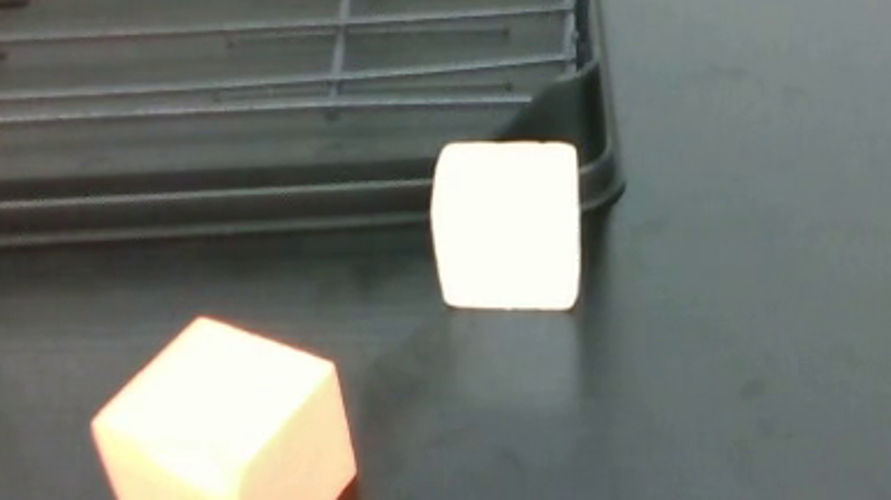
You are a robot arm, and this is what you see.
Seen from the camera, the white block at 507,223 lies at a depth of 37.2 cm.
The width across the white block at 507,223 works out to 3.9 cm.
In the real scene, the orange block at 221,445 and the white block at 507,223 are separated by 10.7 cm, point to point.
